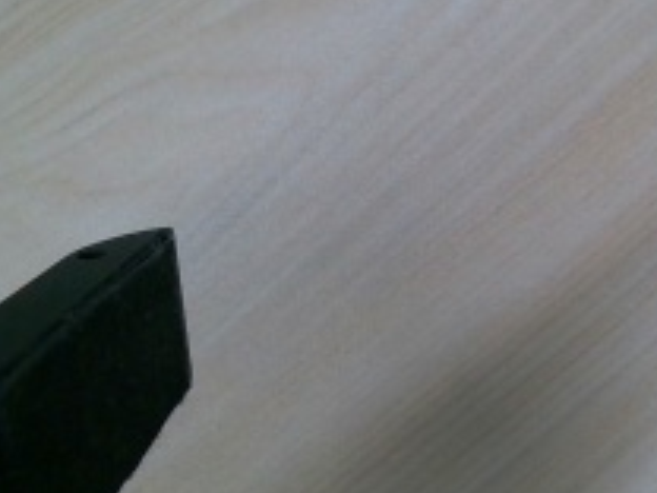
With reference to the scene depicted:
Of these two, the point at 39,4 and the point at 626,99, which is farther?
the point at 39,4

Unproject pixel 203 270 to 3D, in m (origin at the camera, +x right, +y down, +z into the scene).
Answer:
(-0.027, 0.005, 0.163)

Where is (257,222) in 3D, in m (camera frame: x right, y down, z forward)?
(-0.015, -0.005, 0.163)

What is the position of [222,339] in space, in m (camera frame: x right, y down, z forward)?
(-0.023, 0.021, 0.160)

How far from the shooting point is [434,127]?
0.519 ft

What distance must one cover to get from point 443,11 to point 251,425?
0.346ft

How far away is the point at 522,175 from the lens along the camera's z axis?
0.499 ft

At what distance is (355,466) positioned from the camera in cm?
14.9

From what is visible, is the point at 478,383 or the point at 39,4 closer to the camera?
the point at 478,383

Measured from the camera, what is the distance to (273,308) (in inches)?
6.24

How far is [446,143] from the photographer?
0.16 m

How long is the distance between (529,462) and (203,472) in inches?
2.77

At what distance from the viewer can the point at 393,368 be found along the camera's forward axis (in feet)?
0.49

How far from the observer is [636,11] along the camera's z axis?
0.15 metres

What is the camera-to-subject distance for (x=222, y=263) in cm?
16.3

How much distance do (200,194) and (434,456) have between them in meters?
0.08

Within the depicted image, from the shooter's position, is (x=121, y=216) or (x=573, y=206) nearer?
(x=573, y=206)

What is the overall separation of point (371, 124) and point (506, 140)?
1.25 inches

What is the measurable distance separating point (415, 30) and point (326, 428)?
9.4cm

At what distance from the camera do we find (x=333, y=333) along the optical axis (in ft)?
0.51
